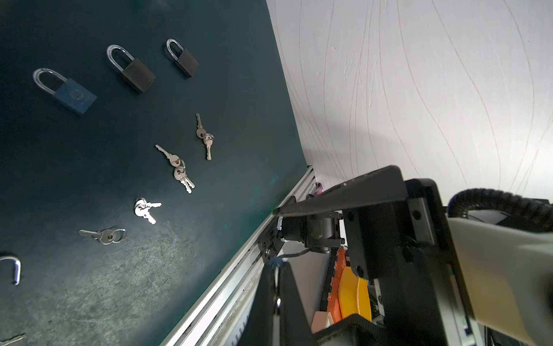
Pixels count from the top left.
What's the 3D distance pixel (99, 39) to pixel (78, 24), in inches? Answer: ~0.7 in
Which sits closer to the camera, pixel (99, 39) or pixel (291, 37), in this frame? Answer: Pixel (99, 39) is nearer.
whats closer to the camera pixel (78, 24) or pixel (200, 165) Answer: That would be pixel (78, 24).
Compute the depth of pixel (144, 134) in camera coordinates. [inches] Answer: Depth: 9.8 in.
How far is it from pixel (101, 226) over to pixel (59, 139), in inches? Answer: It comes to 3.5 in.
Has pixel (101, 226) got more than 20 in of space between it and the camera? Answer: No
What's the camera depth reading for pixel (59, 139), in inches? Answer: It's 7.3 in away.
